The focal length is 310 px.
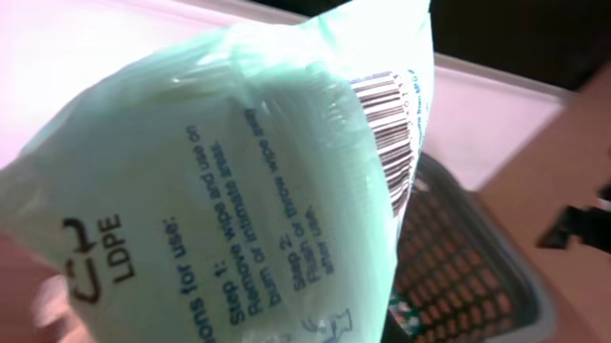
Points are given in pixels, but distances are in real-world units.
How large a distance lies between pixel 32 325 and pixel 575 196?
1.14 m

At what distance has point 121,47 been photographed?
0.40 m

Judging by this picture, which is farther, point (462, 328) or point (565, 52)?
point (565, 52)

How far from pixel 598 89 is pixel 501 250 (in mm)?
669

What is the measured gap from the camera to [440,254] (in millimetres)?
503

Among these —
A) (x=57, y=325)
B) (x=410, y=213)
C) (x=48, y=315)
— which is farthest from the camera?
(x=410, y=213)

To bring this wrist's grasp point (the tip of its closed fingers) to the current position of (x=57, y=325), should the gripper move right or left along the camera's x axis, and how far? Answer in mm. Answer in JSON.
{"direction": "left", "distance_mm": 332}

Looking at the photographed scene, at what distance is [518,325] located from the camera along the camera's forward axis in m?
0.35

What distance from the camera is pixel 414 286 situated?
0.55m

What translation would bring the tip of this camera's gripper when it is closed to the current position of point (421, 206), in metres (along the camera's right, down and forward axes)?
(0.190, 0.023, 0.421)

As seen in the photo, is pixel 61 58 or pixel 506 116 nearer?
pixel 61 58

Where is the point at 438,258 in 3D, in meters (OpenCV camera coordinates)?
(0.214, 0.142, 0.507)

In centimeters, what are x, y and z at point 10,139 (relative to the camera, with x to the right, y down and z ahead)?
(-42.1, -4.6, 43.4)

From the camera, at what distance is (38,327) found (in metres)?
0.40

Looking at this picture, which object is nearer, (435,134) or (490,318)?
(490,318)

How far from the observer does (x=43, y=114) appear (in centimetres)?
42.5

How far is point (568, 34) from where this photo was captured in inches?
26.11

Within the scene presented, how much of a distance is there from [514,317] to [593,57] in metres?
0.73

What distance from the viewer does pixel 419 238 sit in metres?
0.54

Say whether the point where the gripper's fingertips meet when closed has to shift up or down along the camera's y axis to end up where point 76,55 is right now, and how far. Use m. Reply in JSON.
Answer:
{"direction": "up", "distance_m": 0.182}

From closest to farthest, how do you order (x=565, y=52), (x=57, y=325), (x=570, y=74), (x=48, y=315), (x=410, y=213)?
(x=48, y=315) < (x=57, y=325) < (x=410, y=213) < (x=565, y=52) < (x=570, y=74)

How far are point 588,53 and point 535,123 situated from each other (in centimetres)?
21.0

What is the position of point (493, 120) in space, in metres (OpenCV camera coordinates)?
(0.492, -0.138, 0.819)

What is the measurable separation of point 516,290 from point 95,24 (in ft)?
2.00

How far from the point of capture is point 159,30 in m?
0.40

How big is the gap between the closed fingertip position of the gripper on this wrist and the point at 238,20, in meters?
0.43

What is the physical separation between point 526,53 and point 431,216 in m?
0.46
